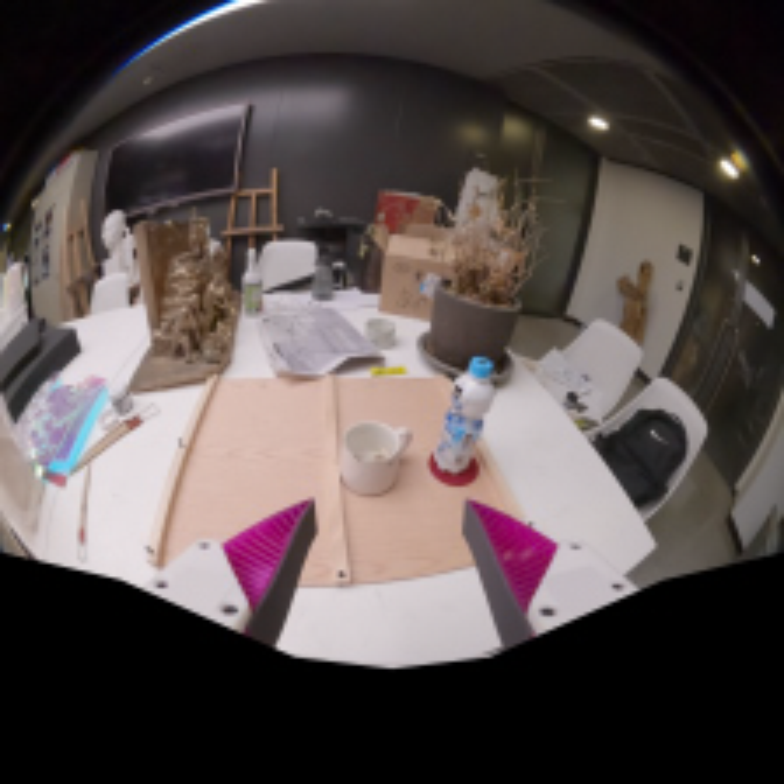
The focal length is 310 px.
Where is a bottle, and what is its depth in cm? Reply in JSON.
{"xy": [470, 397], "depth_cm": 40.5}
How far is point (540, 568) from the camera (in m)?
0.084
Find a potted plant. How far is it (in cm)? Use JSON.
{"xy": [495, 243], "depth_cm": 67.9}
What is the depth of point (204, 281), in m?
0.678
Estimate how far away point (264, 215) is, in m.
2.048
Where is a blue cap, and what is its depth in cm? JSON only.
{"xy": [481, 369], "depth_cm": 39.3}
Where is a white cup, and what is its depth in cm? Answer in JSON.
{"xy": [369, 470], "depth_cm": 41.2}
